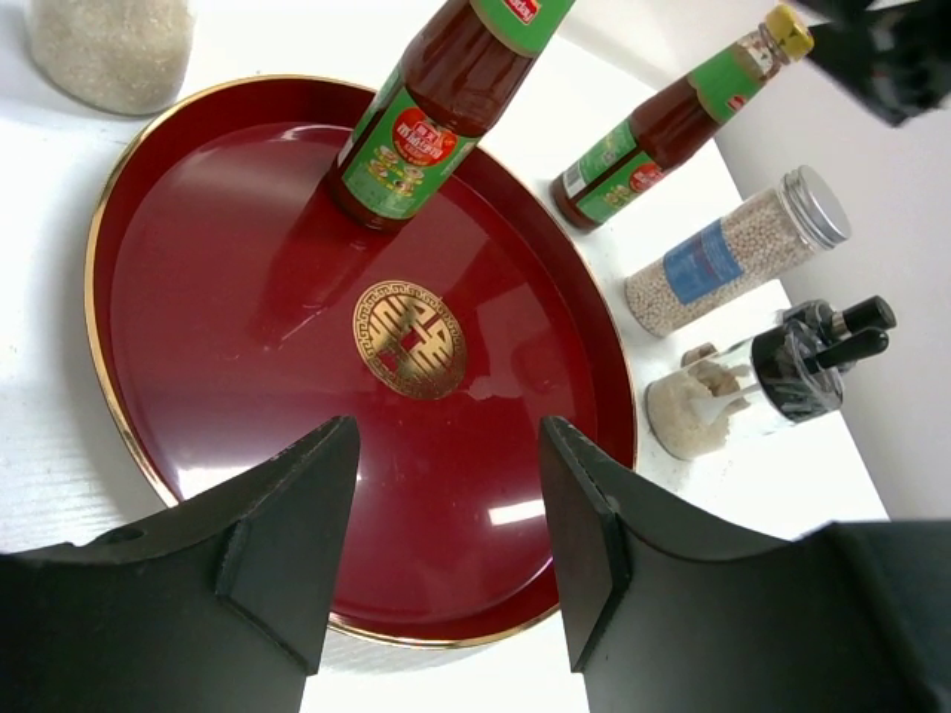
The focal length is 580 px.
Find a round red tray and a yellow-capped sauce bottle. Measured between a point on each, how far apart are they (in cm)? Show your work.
Round red tray: pixel (253, 318), depth ≈ 26.1 cm
Yellow-capped sauce bottle: pixel (656, 140), depth ≈ 39.4 cm
Offset in the image plane ≈ 26.2 cm
Depth offset = 39.4 − 26.1 = 13.3 cm
Total distance = √(offset in the image plane² + depth offset²) = √(26.2² + 13.3²) = 29.4 cm
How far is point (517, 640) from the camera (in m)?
0.280
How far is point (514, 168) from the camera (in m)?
0.445
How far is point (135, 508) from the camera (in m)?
0.206
